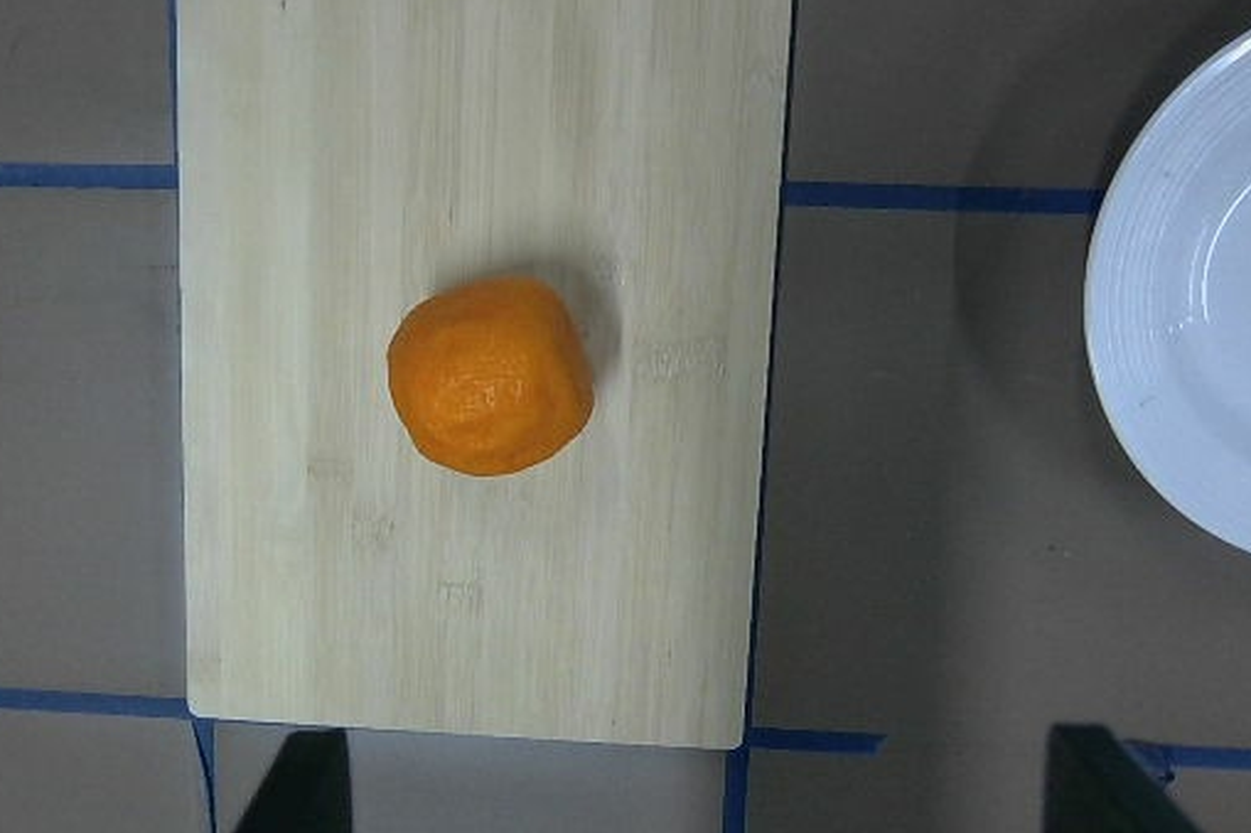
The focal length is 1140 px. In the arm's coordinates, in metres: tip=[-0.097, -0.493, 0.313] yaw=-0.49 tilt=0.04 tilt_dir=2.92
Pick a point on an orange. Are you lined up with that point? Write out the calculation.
Orange: pixel (492, 374)
Going straight down, the gripper lands at: (662, 393)
Offset right in the image ≈ -0.060 m
Offset up in the image ≈ 0.020 m
Image right, in the arm's axes = (cos(yaw), sin(yaw)) = (cos(-0.49), sin(-0.49)) = (0.882, -0.471)
Image up, in the arm's axes = (-sin(yaw), cos(yaw)) = (0.471, 0.882)
Move = offset right × image right + offset up × image up = -0.060 × (0.882, -0.471) + 0.020 × (0.471, 0.882) = (-0.044, 0.046) m
New position = tip + move = (-0.097, -0.493) + (-0.044, 0.046) = (-0.141, -0.447) m
Distance to move = √((-0.044)² + 0.046²) = 0.064 m
Lined up (within 0.02 m)? 0.064 ≥ 0.02, so no
